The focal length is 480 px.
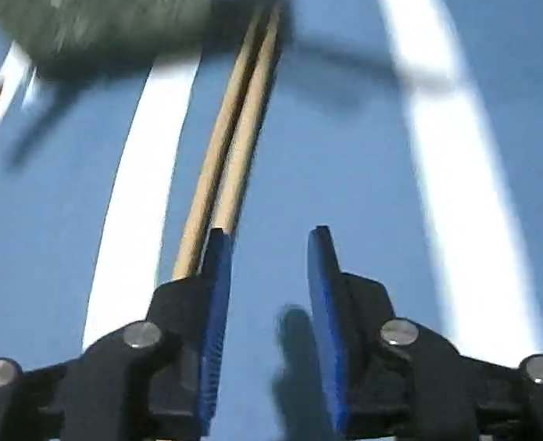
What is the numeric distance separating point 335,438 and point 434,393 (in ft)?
0.273

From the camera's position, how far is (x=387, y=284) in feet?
0.534

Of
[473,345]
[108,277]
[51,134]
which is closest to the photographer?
[473,345]

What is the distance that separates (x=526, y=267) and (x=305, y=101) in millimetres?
122

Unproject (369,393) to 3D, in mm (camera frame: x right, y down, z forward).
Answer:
(16, 30, 76)

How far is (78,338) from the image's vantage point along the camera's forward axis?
178mm

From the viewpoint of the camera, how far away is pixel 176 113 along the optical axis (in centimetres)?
22.9

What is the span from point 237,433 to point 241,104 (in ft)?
0.476

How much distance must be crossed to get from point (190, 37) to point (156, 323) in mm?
193

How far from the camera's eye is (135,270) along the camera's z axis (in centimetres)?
18.9

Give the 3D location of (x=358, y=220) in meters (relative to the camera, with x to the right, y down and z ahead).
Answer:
(0.032, 0.000, 0.178)

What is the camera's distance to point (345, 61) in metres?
0.222

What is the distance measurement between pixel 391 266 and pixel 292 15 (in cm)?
15.8

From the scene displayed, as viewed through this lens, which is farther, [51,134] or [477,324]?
[51,134]

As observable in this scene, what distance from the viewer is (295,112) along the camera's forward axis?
212 millimetres

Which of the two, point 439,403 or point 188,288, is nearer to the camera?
point 439,403

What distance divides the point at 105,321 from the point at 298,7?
0.639 ft

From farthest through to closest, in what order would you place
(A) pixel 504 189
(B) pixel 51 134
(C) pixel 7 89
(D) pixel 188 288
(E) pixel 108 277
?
1. (C) pixel 7 89
2. (B) pixel 51 134
3. (E) pixel 108 277
4. (A) pixel 504 189
5. (D) pixel 188 288

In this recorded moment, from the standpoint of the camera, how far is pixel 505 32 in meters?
0.209

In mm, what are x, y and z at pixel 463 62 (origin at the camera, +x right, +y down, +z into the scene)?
(92, -72, 205)

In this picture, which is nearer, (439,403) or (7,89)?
(439,403)

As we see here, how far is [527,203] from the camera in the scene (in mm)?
163

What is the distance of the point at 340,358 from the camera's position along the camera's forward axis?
82mm
